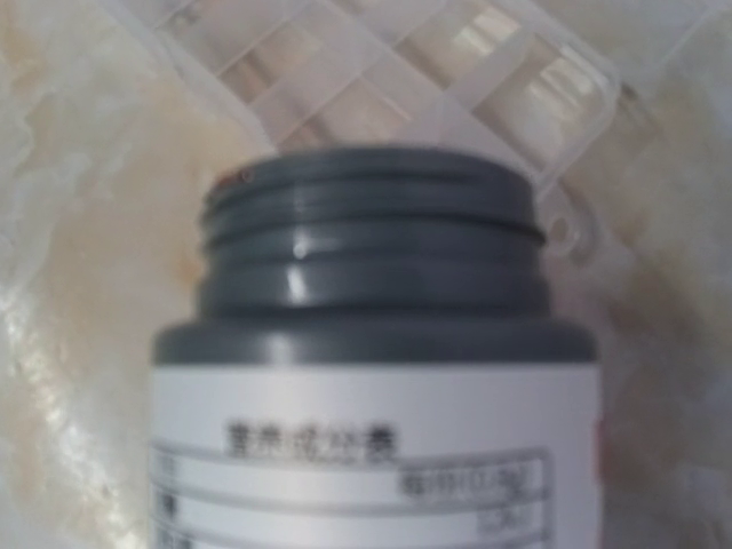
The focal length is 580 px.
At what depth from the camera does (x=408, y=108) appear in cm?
13.3

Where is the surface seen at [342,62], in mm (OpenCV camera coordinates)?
(-4, -51, 136)

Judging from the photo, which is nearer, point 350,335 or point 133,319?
point 350,335

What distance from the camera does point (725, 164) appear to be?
12.5 cm

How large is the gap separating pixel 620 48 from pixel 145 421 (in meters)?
0.14

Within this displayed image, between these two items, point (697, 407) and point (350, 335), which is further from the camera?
point (697, 407)

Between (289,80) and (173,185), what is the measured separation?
0.123 feet

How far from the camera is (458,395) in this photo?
0.147 feet

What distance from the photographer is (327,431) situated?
0.04 metres

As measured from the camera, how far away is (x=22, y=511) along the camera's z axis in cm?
11.7

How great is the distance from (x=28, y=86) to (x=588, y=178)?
0.15 meters

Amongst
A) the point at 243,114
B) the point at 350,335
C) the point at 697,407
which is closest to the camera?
the point at 350,335

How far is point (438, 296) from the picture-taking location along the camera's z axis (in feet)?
0.17

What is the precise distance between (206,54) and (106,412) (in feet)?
0.29

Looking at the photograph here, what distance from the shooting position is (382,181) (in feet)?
0.18

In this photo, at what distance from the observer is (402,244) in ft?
0.17

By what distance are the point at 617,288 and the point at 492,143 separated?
4.3 centimetres

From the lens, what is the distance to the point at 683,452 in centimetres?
11.2

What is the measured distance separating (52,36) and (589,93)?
0.14 meters

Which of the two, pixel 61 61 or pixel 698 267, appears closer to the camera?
pixel 698 267

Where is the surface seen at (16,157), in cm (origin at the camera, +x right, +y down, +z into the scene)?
(-8.9, -3.1, 13.7)

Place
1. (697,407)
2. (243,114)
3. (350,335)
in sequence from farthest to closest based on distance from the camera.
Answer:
(243,114) > (697,407) > (350,335)

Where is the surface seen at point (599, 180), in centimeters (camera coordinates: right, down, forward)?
(5.4, -2.2, 12.6)
